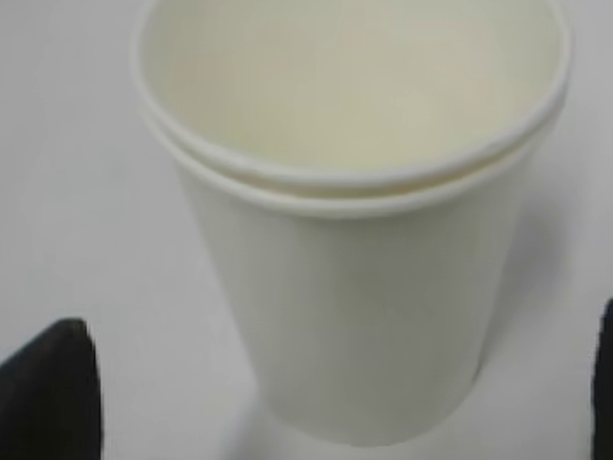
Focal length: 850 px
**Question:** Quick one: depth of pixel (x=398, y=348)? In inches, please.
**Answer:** Roughly 6.1 in from the viewpoint.

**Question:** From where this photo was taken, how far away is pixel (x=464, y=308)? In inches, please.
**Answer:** Pixel (x=464, y=308) sits about 6.3 in away.

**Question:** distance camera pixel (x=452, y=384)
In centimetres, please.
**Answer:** That's 17.7 cm.

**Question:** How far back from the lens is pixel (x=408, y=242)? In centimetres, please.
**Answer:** Depth: 13.0 cm.

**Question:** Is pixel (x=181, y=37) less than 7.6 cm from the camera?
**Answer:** no

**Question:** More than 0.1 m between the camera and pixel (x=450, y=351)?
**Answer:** yes

